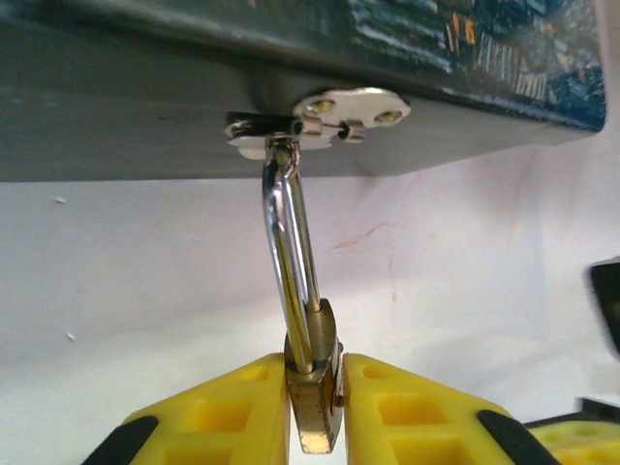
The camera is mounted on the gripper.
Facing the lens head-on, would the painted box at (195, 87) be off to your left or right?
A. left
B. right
B
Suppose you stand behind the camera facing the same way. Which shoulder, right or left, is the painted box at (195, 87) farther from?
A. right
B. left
A
